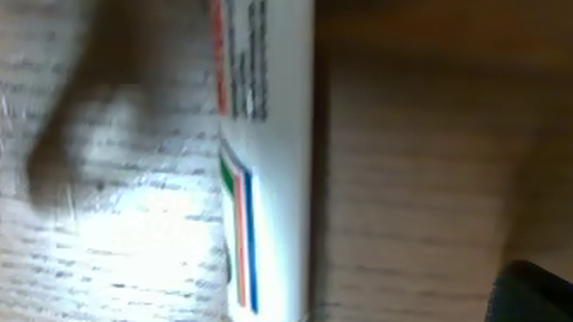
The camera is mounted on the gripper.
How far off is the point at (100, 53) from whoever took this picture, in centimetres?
10 cm.
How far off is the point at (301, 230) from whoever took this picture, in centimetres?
9 cm.
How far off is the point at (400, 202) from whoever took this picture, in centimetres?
11 cm.
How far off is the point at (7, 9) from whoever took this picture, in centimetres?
9 cm.
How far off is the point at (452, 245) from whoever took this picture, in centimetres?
11 cm.
